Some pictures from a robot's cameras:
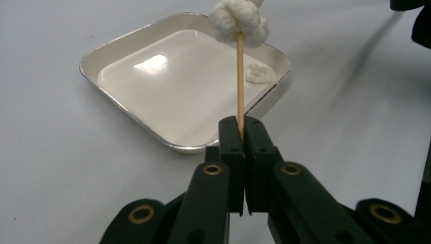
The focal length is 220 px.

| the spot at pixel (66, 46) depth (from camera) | 0.232 m |
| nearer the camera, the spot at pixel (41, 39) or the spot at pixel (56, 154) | The spot at pixel (56, 154) |
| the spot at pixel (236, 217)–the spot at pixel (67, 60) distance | 0.216 m |
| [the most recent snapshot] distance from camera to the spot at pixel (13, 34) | 0.240 m |
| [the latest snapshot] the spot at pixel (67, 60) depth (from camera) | 0.218 m |
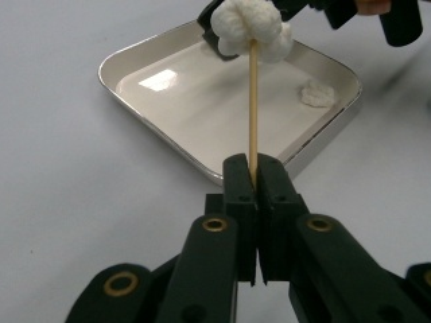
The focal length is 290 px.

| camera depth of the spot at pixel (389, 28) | 0.211 m |
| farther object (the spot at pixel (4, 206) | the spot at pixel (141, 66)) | The spot at pixel (141, 66) |
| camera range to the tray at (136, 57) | 0.225 m |
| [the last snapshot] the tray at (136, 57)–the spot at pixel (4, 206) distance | 0.137 m |
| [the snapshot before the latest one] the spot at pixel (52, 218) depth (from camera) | 0.125 m |
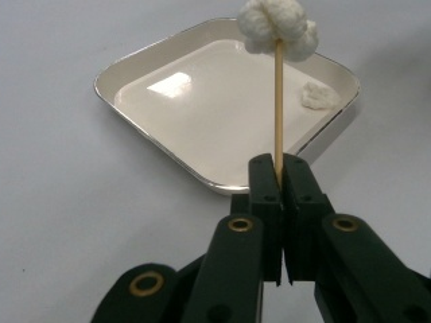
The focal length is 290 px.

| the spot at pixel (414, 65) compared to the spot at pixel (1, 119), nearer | The spot at pixel (1, 119) |
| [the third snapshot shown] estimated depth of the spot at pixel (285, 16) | 0.095 m |
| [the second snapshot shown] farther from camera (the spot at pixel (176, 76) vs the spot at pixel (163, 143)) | The spot at pixel (176, 76) |
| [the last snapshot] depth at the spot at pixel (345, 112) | 0.212 m |
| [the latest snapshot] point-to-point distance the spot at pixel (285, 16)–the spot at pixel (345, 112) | 0.139 m |
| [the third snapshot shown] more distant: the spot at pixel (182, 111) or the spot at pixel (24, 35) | The spot at pixel (24, 35) |
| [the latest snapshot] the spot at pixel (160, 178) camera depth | 0.176 m |
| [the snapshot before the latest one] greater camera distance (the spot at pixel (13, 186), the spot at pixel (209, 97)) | The spot at pixel (209, 97) |
